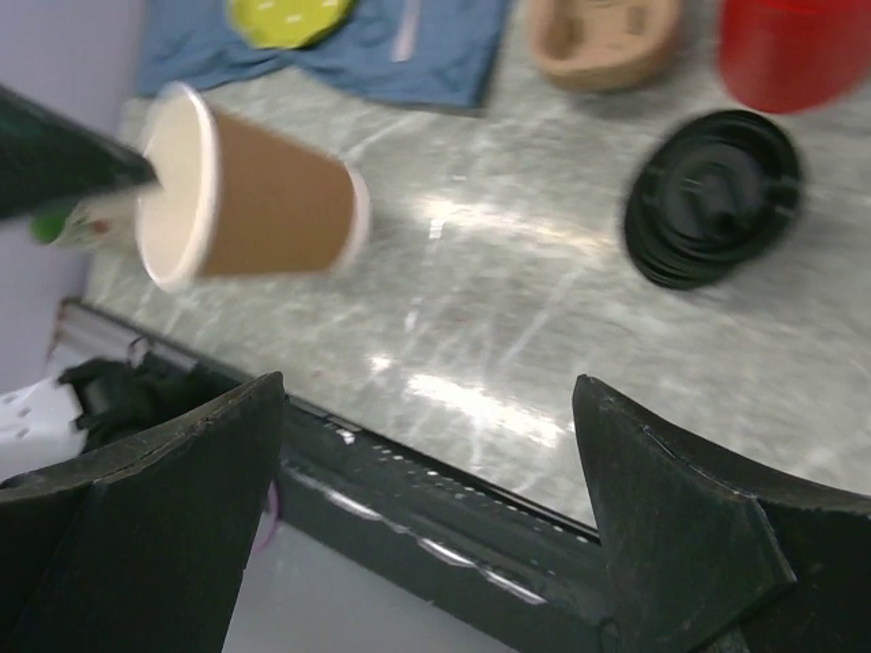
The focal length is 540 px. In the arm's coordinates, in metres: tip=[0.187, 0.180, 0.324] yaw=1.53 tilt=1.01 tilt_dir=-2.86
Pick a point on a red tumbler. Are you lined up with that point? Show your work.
Red tumbler: at (791, 53)
Spot straight below the gripper: (620, 368)
Error right in the picture ≈ 0.115 m
Error up in the picture ≈ 0.189 m
Picture right, in the arm's axes = (cos(yaw), sin(yaw)) = (cos(1.53), sin(1.53)) = (0.041, 0.999)
Picture up, in the arm's axes = (-sin(yaw), cos(yaw)) = (-0.999, 0.041)
Move = error right × picture right + error up × picture up = 0.115 × (0.041, 0.999) + 0.189 × (-0.999, 0.041) = (-0.184, 0.123) m
Goal = tip + move = (0.187, 0.180) + (-0.184, 0.123) = (0.003, 0.303) m
Length of the move = √((-0.184)² + 0.123²) = 0.221 m
Lined up (within 0.02 m)? 0.221 ≥ 0.02, so no
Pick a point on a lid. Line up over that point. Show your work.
Lid: at (715, 196)
Spot straight below the gripper: (620, 368)
Error right in the picture ≈ 0.073 m
Error up in the picture ≈ 0.106 m
Picture right, in the arm's axes = (cos(yaw), sin(yaw)) = (cos(1.53), sin(1.53)) = (0.041, 0.999)
Picture up, in the arm's axes = (-sin(yaw), cos(yaw)) = (-0.999, 0.041)
Move = error right × picture right + error up × picture up = 0.073 × (0.041, 0.999) + 0.106 × (-0.999, 0.041) = (-0.103, 0.077) m
Goal = tip + move = (0.187, 0.180) + (-0.103, 0.077) = (0.084, 0.257) m
Length of the move = √((-0.103)² + 0.077²) = 0.129 m
Lined up already (within 0.02 m)? 0.129 ≥ 0.02, so no
